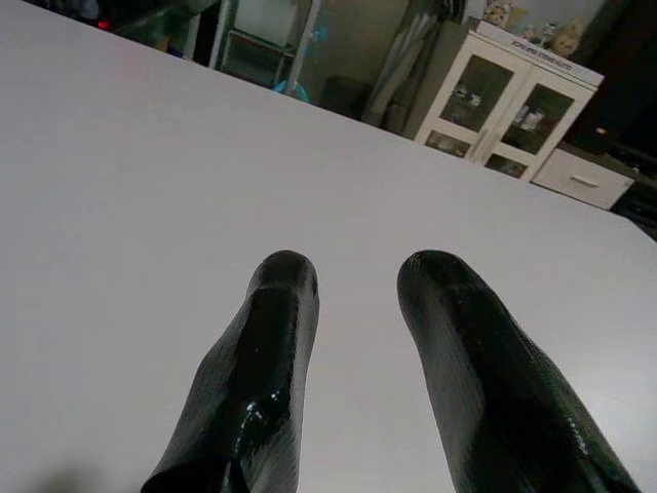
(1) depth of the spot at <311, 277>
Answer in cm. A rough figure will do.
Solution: It's roughly 10 centimeters from the lens.
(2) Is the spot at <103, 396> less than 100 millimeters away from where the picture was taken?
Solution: no
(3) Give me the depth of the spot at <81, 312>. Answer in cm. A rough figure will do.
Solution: That's 20 centimeters.
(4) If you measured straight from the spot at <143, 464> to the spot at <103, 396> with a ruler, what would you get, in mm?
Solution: approx 34 millimeters
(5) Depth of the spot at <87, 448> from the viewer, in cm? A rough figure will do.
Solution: 15 centimeters, roughly.
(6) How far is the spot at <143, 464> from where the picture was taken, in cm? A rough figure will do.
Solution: About 16 centimeters from the camera.
